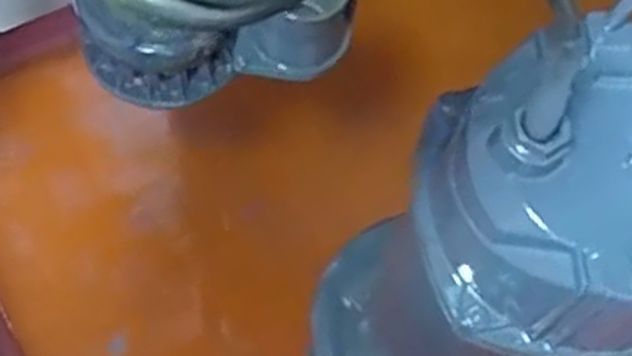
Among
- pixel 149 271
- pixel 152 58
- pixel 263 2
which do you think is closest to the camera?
pixel 263 2

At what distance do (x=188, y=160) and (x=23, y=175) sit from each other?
262 millimetres

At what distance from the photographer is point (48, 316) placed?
1288 millimetres

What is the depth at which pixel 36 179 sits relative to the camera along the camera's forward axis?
4.456ft

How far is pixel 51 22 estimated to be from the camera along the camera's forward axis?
139.6 cm

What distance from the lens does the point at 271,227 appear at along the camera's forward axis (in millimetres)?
1260

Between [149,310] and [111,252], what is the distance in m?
0.111

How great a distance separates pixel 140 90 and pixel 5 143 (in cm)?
60.8

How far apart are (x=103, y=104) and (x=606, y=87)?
3.563ft

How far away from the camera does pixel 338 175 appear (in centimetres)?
125.8

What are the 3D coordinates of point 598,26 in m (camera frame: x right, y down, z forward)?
(0.114, -0.062, 0.385)

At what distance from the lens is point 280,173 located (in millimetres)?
1281

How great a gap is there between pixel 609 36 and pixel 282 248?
0.893m

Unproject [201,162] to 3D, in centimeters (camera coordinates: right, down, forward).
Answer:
(-16.8, -2.3, 132.1)

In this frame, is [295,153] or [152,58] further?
[295,153]

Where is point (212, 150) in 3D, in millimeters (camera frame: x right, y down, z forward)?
(-151, -40, 1320)

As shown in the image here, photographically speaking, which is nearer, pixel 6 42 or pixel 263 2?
pixel 263 2

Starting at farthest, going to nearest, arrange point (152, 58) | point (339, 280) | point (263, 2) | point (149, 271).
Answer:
point (149, 271) → point (152, 58) → point (339, 280) → point (263, 2)

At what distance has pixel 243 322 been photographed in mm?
1233

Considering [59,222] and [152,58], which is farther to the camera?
[59,222]

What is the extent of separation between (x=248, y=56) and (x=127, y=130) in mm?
621

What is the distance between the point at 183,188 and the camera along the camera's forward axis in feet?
4.308

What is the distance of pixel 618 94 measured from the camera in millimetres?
373
